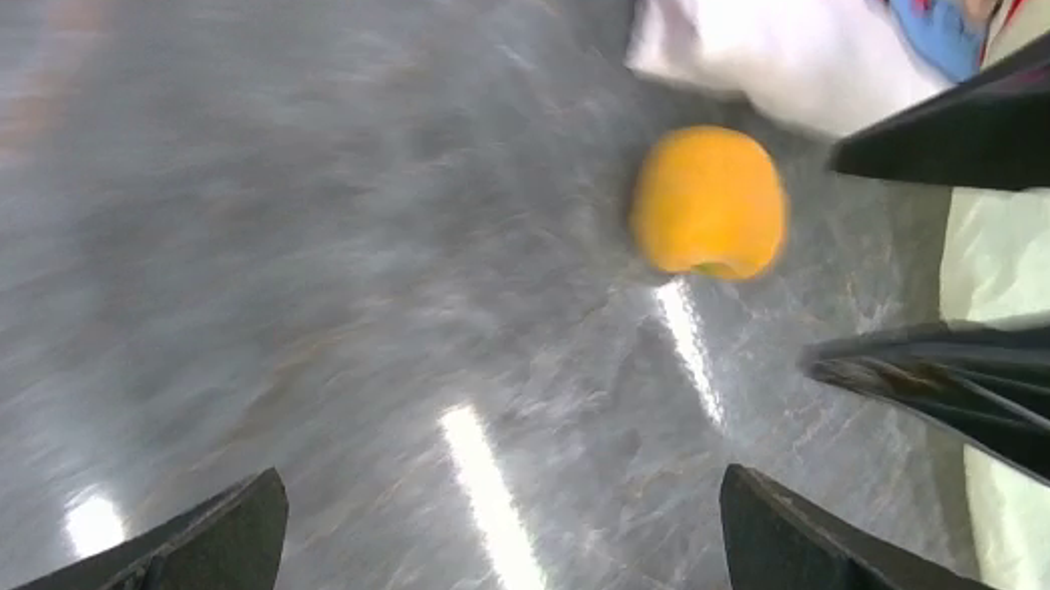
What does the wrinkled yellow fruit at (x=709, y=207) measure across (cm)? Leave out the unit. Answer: 6.1
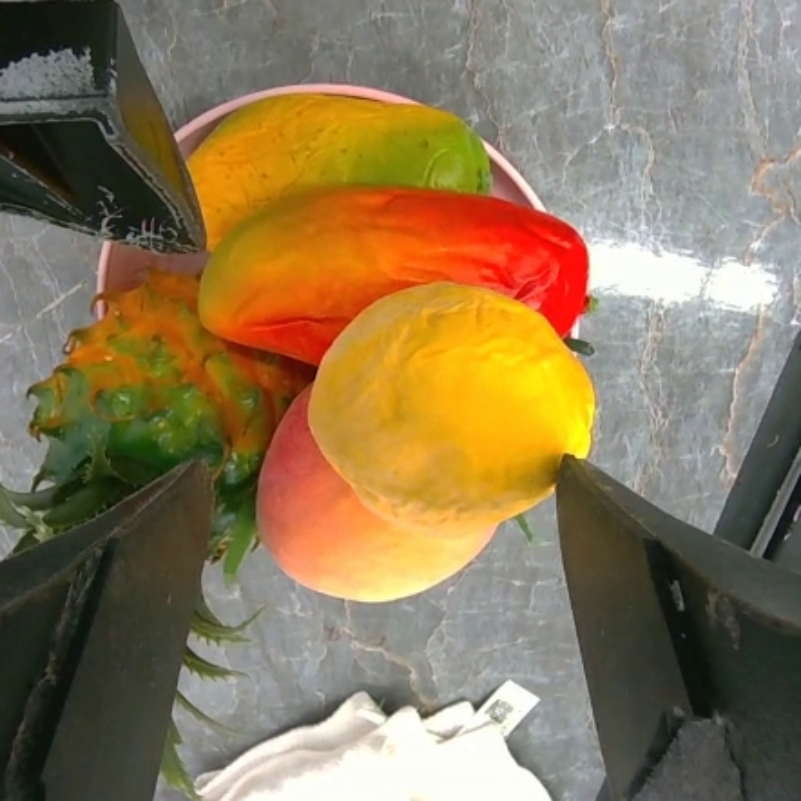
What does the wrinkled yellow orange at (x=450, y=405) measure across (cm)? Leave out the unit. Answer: 5.5
